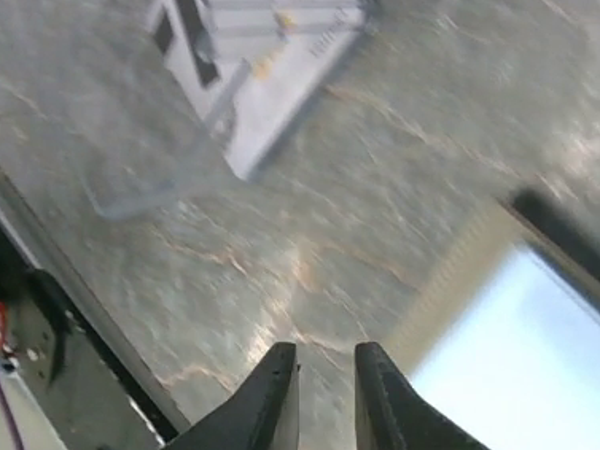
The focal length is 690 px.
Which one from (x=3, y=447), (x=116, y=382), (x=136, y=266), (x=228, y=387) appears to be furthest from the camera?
(x=3, y=447)

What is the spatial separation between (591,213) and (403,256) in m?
0.07

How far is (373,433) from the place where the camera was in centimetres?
9.5

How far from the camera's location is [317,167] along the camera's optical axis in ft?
0.79

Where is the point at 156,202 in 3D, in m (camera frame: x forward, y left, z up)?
(0.326, 0.066, 0.010)

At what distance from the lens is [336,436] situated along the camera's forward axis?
0.880ft

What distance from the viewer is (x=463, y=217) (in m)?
0.20

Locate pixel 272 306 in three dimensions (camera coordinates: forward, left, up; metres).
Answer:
(0.279, 0.011, -0.033)

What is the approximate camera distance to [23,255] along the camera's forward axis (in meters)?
0.45

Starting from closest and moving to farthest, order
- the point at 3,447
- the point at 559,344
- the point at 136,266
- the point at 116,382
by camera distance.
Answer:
the point at 559,344 → the point at 136,266 → the point at 116,382 → the point at 3,447

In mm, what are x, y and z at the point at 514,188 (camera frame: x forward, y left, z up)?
(187, -59, 10)

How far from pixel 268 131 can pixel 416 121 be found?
62mm

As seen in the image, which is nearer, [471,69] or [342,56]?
[471,69]

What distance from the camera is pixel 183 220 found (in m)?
0.31

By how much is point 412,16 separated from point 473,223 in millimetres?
62

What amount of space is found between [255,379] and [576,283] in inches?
3.91

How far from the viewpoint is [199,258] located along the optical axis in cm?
31.0

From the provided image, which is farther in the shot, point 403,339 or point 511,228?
point 403,339

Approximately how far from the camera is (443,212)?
0.21 meters

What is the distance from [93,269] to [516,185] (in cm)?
27.5

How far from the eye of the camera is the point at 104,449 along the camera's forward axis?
17.01 inches

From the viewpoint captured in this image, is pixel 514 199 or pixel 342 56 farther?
pixel 342 56
